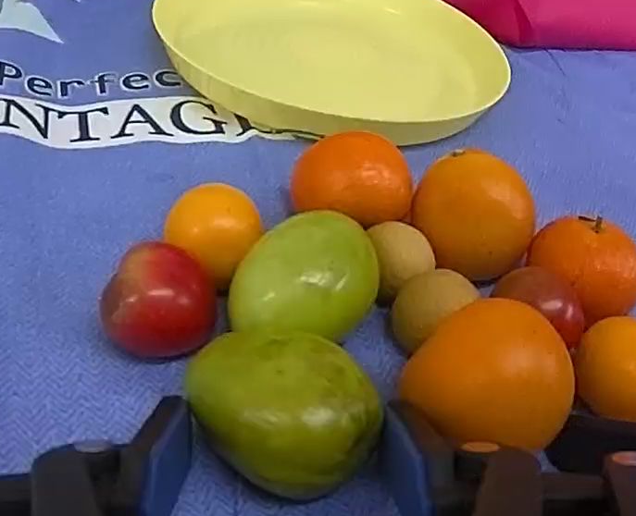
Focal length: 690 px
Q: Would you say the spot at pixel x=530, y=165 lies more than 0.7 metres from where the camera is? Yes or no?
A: no
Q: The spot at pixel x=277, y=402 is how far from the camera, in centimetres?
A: Looks like 13.6 centimetres.
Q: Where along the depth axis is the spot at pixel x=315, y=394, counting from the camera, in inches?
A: The spot at pixel x=315, y=394 sits about 5.4 inches away.
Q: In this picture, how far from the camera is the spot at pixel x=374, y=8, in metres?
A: 0.400 metres or so.
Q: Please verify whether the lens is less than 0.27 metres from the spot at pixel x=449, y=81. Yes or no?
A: no
